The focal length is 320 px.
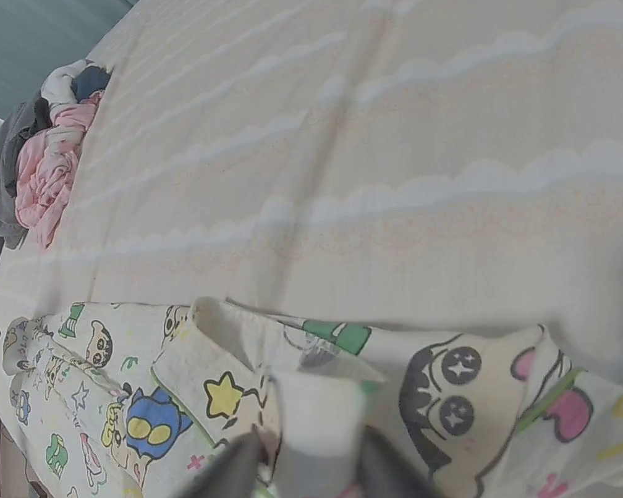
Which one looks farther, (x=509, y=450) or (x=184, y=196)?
(x=184, y=196)

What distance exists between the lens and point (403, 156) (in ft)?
0.50

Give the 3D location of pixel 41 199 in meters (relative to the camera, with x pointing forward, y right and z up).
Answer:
(0.448, -0.467, 0.093)

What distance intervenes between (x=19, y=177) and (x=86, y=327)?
1.558 ft

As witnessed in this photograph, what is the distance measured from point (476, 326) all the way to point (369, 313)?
0.146 feet

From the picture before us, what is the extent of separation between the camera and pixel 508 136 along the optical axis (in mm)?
124

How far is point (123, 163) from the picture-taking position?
0.35 metres

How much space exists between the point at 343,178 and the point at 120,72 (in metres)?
0.66

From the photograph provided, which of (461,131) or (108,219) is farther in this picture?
(108,219)

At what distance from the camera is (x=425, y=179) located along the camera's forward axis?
142 millimetres

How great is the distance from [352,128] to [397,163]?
39 millimetres

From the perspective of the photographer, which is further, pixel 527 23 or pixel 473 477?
pixel 527 23

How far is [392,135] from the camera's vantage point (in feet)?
0.52

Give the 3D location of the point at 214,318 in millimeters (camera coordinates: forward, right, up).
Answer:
(158, -50, -36)

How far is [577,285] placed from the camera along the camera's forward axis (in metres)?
0.09

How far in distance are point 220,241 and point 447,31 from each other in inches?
7.49

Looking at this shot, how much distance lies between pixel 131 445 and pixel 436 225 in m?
0.19

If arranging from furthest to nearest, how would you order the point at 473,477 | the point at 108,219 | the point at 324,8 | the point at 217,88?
the point at 108,219 → the point at 217,88 → the point at 324,8 → the point at 473,477

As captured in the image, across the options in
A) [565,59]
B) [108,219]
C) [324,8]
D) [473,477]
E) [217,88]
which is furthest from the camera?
[108,219]

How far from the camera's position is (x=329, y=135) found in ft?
0.59

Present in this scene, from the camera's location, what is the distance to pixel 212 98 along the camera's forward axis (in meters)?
0.28

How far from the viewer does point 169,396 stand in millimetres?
142

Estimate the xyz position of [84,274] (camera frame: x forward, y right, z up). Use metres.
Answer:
(0.314, -0.258, -0.026)
